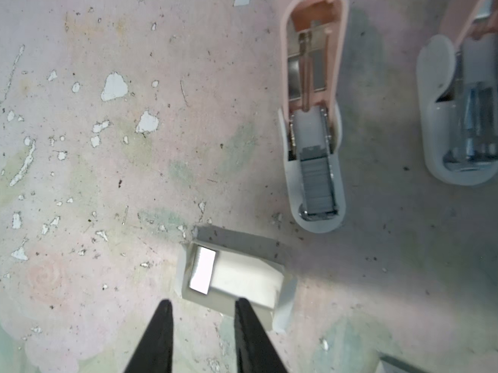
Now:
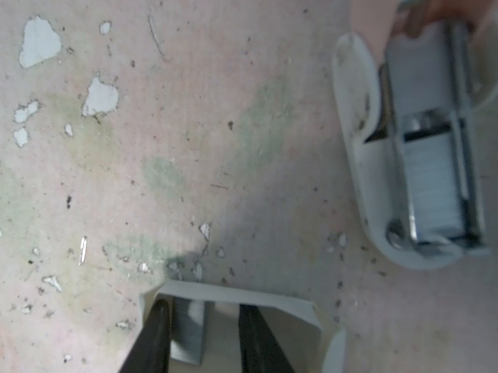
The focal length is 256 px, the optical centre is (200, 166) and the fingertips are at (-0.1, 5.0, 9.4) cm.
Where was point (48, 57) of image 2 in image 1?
[119, 96]
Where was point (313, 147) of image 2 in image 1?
[266, 162]
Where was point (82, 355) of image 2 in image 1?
[115, 285]
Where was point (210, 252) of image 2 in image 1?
[203, 220]
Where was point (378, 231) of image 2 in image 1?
[295, 210]
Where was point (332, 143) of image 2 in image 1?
[276, 160]
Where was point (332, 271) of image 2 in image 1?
[273, 235]
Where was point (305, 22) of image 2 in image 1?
[266, 94]
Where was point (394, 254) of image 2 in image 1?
[303, 223]
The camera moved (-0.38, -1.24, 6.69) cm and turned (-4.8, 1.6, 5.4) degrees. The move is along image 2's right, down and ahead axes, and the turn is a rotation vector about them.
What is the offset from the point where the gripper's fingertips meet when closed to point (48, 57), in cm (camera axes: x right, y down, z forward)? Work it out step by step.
In image 1: (119, 96)
Lens distortion: small
With the camera's turn undone = (119, 96) rotated by (4.8, -1.6, -5.4) degrees = (101, 80)
Parallax in x = 101 - 48 = 53 px
Pixels from centre = 101 - 200 = -99 px
Depth = (focal length * move right - pixels from centre * move ahead) / parallax = (256 * (-0.38) - (-99) * 6.69) / 53 = (-97.28 - (-662.31)) / 53 = 565.03 / 53 = 10.7 cm
Right of the camera: about -6.4 cm
Down from the camera: about -4.3 cm
From the fingertips = (right, down, depth) - fingertips = (-6.4, -4.3, 10.7) - (-0.1, 5.0, 9.4) = (-6.3, -9.3, 1.3) cm
Is that point where the fingertips would close? no
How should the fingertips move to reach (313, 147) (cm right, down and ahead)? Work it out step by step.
In image 1: (266, 162)
Lens distortion: small
With the camera's turn undone = (266, 162) rotated by (4.8, -1.6, -5.4) degrees = (257, 135)
Parallax in x = 257 - 313 = -56 px
Pixels from centre = 257 - 200 = 57 px
Depth = (focal length * move right - pixels from centre * move ahead) / parallax = (256 * (-0.38) - 57 * 6.69) / (-56) = (-97.28 - 381.33) / (-56) = -478.61 / (-56) = 8.5 cm
Right of the camera = (x - centre x) * depth / focal length = (313 - 200) * 8.5 / 256 = 3.8 cm
Down from the camera = (y - centre y) * depth / focal length = (147 - 166) * 8.5 / 256 = -0.6 cm
From the fingertips = (right, down, depth) - fingertips = (3.8, -0.6, 8.5) - (-0.1, 5.0, 9.4) = (3.9, -5.6, -0.9) cm
Is that point where the fingertips would close? no
